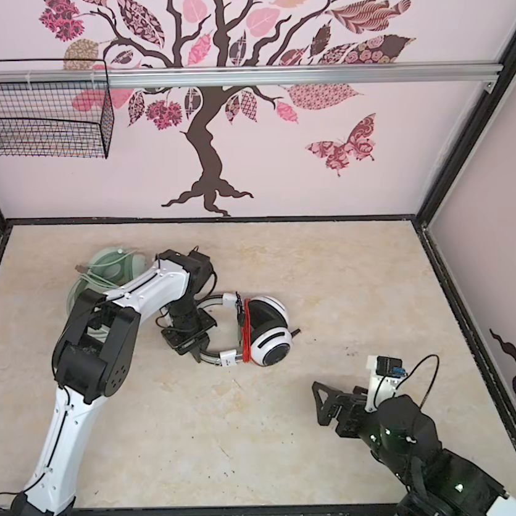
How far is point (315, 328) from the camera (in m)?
1.021
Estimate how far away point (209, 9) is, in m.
0.852
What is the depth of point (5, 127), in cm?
106.9
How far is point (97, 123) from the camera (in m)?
0.826
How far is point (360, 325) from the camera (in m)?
1.025
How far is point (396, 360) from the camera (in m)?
0.715
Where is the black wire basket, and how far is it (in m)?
(76, 120), 0.810 m
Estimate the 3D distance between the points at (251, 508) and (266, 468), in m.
0.073
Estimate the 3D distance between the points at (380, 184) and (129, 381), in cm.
83.8
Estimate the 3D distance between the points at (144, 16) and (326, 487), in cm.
94.6
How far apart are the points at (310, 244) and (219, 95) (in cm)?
45.0
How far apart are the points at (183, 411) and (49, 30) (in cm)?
79.9
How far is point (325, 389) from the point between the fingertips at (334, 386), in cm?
7.9
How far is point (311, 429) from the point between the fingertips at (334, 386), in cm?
12.0
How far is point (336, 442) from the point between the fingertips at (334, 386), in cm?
12.7
